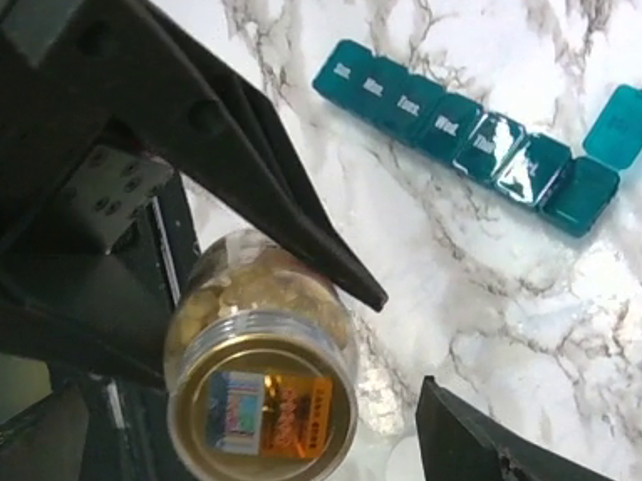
fingertips nearer the blue pill organiser at (532, 168) or the lid at (230, 451): the lid
